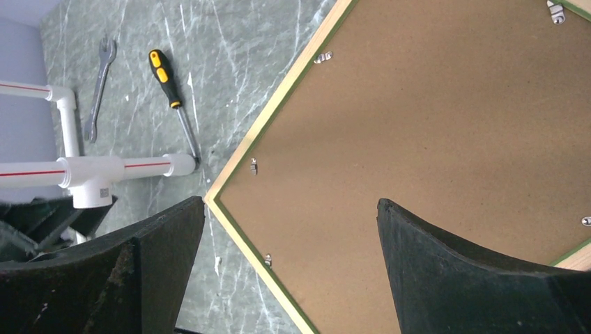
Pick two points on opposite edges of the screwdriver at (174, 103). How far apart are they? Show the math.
Actual size ≈ 18.5 cm
Opposite edges: (154, 50), (195, 158)
Apparent size = sqrt((195 - 154)^2 + (158 - 50)^2) = 116 px
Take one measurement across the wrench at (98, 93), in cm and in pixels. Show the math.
Actual size ≈ 21.7 cm
Opposite edges: (90, 141), (109, 39)
Apparent size = sqrt((109 - 90)^2 + (141 - 39)^2) = 104 px
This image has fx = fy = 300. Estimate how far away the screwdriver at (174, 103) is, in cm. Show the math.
Distance from the camera = focal length * actual size / apparent size = 300 * 18.5 / 116 = 47.8 cm
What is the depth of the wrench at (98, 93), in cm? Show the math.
Distance from the camera = focal length * actual size / apparent size = 300 * 21.7 / 104 = 62.6 cm
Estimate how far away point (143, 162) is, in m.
0.401
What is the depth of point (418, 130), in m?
0.308
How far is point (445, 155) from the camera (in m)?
0.301
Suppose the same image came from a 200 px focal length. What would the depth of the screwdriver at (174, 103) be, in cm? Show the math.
Distance from the camera = focal length * actual size / apparent size = 200 * 18.5 / 116 = 31.9 cm
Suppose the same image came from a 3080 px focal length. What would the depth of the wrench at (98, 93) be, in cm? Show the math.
Distance from the camera = focal length * actual size / apparent size = 3080 * 21.7 / 104 = 642.7 cm
